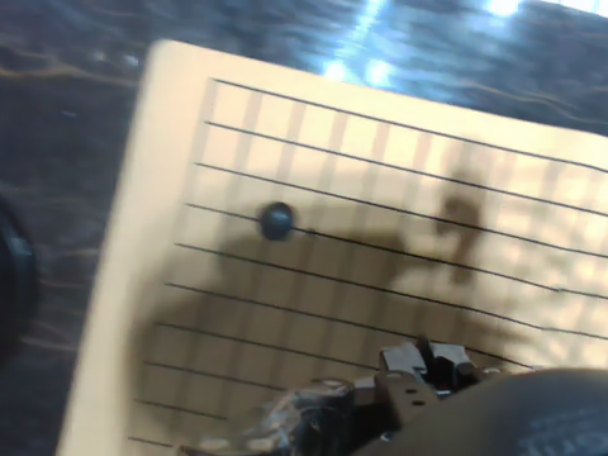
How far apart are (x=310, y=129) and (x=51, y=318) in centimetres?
17.4

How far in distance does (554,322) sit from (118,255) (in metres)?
0.244

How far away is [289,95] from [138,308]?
14.2cm

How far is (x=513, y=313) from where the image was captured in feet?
1.044

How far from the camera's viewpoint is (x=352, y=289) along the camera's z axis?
12.47 inches

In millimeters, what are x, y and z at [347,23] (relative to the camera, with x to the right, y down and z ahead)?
(23, -108, 303)

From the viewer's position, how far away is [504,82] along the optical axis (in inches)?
12.07

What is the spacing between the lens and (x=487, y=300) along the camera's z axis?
317 millimetres

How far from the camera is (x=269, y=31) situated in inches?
11.96

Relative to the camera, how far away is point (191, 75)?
0.306 metres

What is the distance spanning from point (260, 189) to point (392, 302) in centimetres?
9.6

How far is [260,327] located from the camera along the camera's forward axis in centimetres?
31.9

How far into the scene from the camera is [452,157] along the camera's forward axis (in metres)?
0.310

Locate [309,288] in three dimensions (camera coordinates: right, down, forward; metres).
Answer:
(0.003, 0.033, 0.317)

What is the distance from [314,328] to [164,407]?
0.310 feet

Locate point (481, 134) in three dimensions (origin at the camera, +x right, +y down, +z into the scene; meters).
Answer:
(0.097, -0.050, 0.309)

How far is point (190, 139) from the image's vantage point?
0.309 meters

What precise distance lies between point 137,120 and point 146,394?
150 mm
